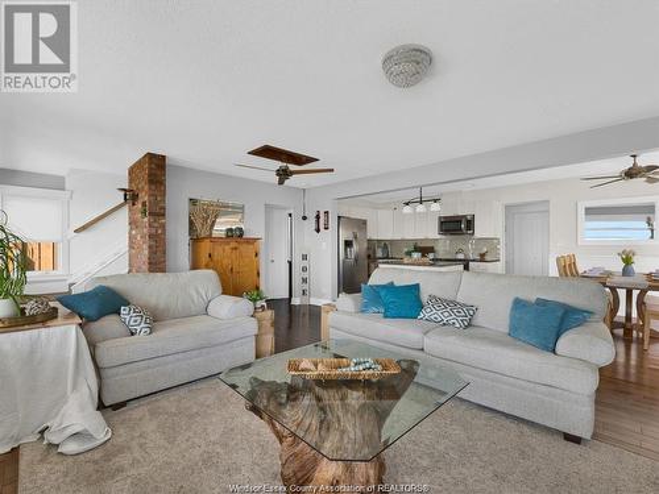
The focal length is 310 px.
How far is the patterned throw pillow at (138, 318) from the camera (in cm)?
257.0
